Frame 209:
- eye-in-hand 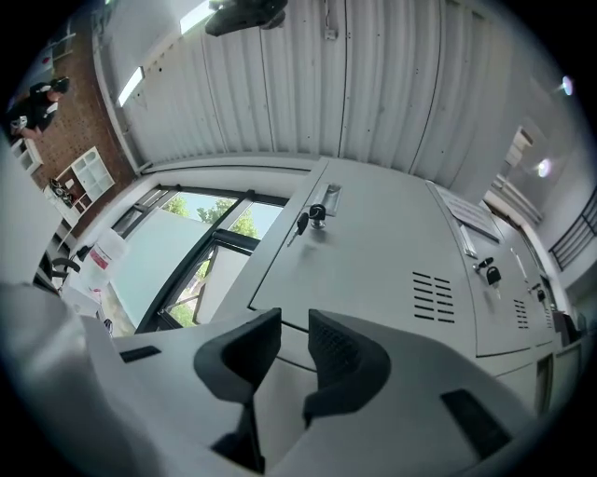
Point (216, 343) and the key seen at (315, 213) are 170 mm apart.
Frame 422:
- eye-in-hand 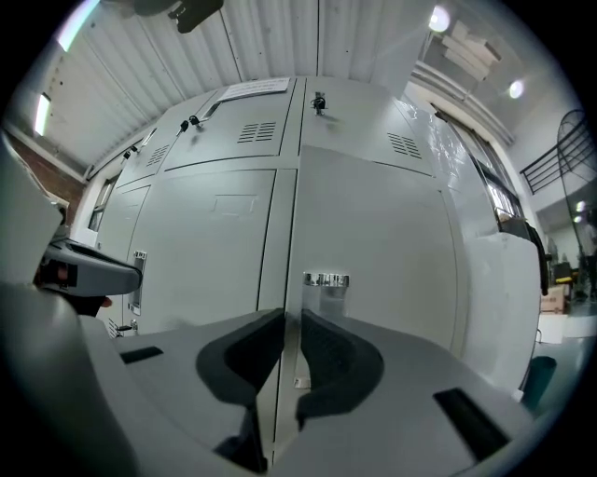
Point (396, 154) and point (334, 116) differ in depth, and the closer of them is point (396, 154).
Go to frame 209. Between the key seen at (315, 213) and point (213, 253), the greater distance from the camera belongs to point (213, 253).
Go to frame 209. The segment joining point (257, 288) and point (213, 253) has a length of 1261 mm.
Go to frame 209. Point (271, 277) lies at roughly 152 mm from the camera.
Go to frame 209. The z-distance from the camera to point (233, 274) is 1094 mm.
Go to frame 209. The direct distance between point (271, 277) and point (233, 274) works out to 1088 mm.
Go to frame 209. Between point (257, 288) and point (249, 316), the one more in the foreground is point (249, 316).
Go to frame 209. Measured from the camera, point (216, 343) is 52 mm away.
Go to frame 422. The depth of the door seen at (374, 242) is 148 mm.
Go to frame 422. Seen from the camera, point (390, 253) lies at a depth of 146 mm.
